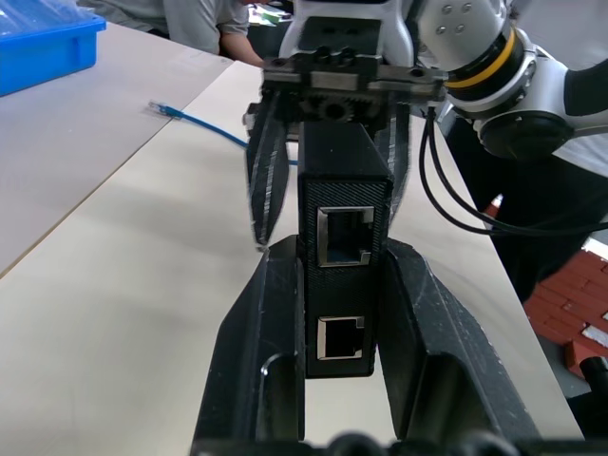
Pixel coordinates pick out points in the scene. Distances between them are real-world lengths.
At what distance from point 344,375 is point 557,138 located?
28.9cm

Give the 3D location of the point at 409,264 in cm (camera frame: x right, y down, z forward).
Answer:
(2.3, 0.7, 7.9)

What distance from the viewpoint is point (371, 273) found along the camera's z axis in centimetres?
8.4

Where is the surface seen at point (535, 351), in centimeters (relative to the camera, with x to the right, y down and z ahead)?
(19.0, 10.0, 30.2)

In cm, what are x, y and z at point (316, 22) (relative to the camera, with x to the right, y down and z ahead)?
(0.6, -8.8, 15.8)

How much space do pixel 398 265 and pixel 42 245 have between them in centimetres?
26.6

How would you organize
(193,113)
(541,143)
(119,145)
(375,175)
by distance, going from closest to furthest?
1. (375,175)
2. (541,143)
3. (119,145)
4. (193,113)

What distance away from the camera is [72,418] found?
0.18 metres

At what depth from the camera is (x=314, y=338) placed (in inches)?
3.52

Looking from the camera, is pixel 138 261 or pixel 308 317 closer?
pixel 308 317

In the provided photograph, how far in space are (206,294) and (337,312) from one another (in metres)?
0.19

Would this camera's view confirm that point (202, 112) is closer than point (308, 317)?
No

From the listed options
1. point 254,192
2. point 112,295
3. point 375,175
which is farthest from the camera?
point 112,295

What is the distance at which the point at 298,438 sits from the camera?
6.8 centimetres

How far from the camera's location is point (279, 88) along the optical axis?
0.15 m

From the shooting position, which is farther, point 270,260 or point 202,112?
point 202,112

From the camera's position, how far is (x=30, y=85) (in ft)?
1.37

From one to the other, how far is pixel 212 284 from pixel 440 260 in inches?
8.71

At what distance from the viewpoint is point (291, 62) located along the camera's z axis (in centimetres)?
14.8

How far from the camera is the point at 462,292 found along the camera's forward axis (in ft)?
1.11

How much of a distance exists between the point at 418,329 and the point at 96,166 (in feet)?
1.16

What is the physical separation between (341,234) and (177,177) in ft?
1.02

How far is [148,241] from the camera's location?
0.28m
